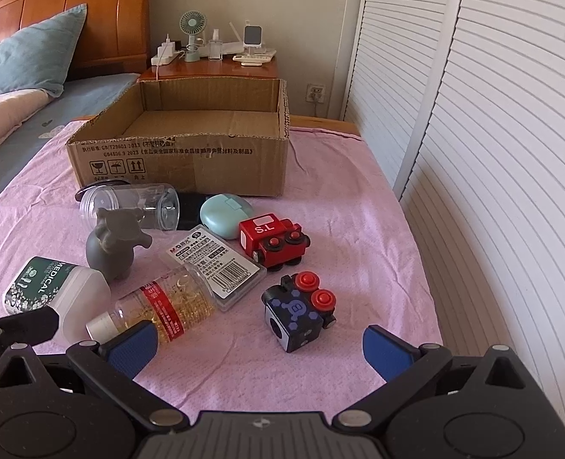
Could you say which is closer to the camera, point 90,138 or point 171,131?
point 90,138

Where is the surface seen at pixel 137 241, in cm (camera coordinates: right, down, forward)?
(-11.3, 0.8, 23.2)

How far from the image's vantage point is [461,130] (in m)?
0.496

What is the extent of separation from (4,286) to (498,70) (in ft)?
2.352

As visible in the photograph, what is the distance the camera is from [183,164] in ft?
1.061

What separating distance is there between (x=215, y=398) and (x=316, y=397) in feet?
0.233

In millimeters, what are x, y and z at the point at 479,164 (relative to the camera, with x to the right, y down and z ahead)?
(329, -113, 450)

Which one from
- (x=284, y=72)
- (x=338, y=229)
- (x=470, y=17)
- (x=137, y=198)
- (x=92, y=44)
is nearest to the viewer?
(x=137, y=198)

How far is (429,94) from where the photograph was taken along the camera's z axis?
0.594 metres

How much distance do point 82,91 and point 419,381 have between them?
3.926 ft

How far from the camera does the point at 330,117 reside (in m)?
1.462

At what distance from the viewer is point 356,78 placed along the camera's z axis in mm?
1201

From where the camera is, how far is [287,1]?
1081 millimetres

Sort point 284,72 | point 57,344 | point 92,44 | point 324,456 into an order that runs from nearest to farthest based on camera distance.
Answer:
point 324,456 → point 57,344 → point 92,44 → point 284,72

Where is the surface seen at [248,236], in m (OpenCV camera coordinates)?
(-0.030, 0.006, 0.282)

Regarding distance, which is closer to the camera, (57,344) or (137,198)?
(57,344)

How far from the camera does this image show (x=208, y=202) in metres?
0.321

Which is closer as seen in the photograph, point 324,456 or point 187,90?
point 324,456

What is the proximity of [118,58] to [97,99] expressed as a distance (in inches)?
12.04

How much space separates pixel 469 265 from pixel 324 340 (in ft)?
1.216

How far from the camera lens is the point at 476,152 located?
0.457m

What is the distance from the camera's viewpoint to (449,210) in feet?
1.783

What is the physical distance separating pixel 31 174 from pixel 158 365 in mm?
390
